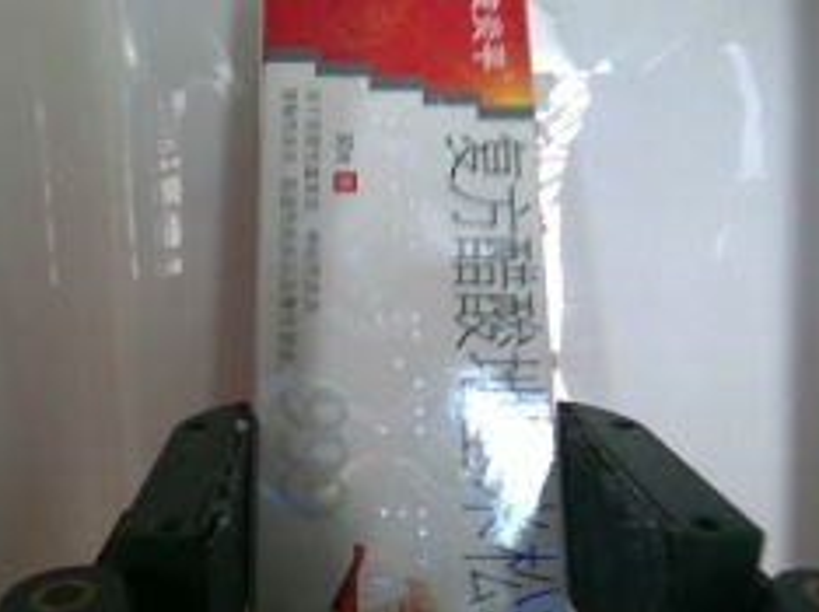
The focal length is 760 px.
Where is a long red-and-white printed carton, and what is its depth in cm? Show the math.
Pixel: (404, 435)
Edge pixels: (260, 419), (558, 419)
Size in the image = 558 - 260 = 298 px
Real size ≈ 3.7 cm
Depth = focal length * real size / size in the image = 760 * 3.7 / 298 = 9.4 cm
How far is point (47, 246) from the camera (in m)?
0.15
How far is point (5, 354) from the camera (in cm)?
14.9
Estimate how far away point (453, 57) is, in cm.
10.0
